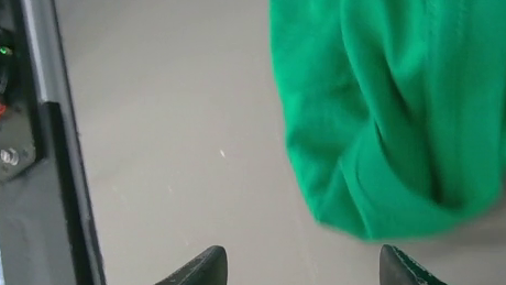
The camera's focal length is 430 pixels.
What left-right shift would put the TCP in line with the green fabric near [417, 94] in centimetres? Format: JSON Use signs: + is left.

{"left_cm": -4.1}

